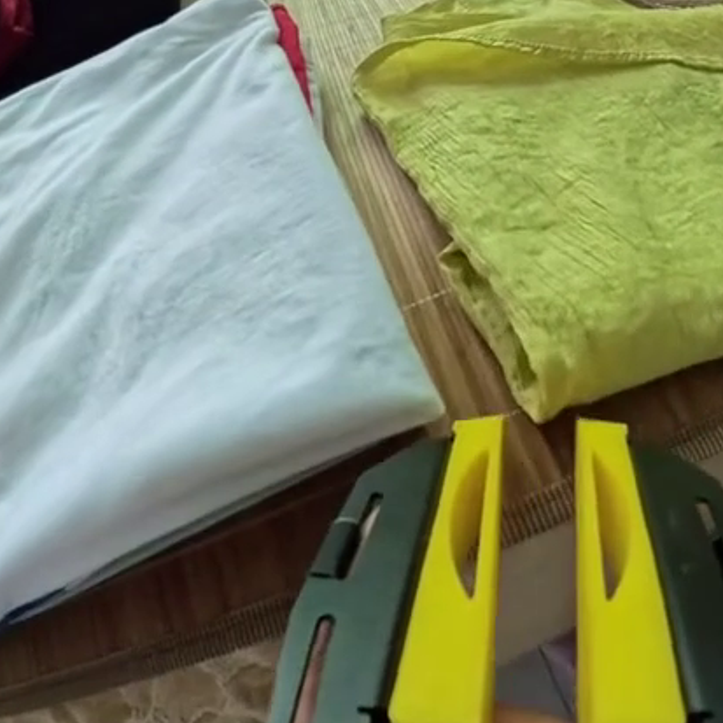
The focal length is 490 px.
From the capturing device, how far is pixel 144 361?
247mm

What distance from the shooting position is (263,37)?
378 mm

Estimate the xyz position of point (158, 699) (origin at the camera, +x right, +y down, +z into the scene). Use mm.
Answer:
(-128, 176, 233)

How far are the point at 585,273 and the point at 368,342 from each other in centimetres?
12.0

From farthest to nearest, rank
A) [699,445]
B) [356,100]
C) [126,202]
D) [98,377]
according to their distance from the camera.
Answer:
[356,100] → [126,202] → [98,377] → [699,445]

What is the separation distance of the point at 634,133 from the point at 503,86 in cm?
10.9

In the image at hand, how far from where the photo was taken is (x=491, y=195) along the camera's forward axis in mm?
294

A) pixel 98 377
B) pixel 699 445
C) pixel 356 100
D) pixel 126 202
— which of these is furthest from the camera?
pixel 356 100

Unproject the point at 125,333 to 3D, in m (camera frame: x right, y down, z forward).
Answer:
(-0.128, -0.018, 0.261)

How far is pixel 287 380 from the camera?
0.703 ft

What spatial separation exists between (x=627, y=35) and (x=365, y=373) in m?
0.375

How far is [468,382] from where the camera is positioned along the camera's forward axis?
25.8 centimetres

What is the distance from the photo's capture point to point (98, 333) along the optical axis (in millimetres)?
266

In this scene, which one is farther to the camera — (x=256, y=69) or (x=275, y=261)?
(x=256, y=69)

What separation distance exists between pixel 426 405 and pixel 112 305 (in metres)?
0.192

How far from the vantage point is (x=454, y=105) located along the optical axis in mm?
350

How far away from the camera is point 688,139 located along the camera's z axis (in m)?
0.291

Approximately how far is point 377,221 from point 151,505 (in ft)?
0.712

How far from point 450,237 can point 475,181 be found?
0.040 metres

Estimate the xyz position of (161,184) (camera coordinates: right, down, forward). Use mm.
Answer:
(-135, -115, 315)

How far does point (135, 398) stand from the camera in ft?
0.782

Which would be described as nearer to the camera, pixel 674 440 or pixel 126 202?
pixel 674 440

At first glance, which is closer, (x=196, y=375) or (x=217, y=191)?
(x=196, y=375)
